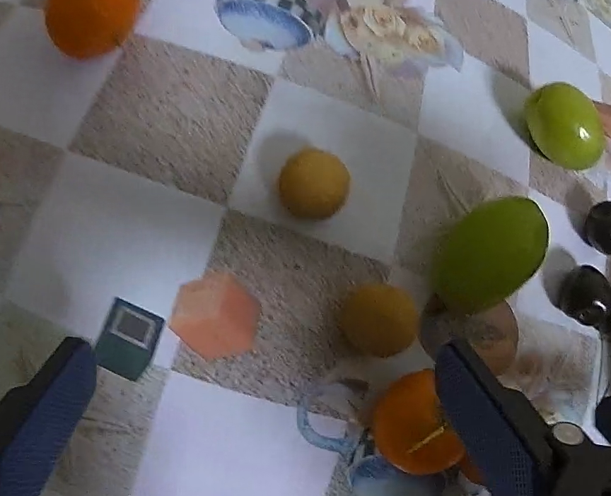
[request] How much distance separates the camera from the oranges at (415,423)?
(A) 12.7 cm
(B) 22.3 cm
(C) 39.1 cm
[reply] A
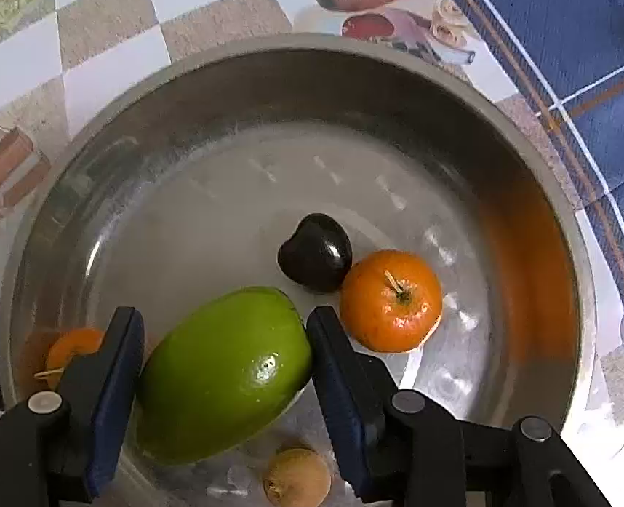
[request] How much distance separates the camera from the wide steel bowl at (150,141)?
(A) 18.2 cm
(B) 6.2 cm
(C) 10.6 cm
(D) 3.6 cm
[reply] A
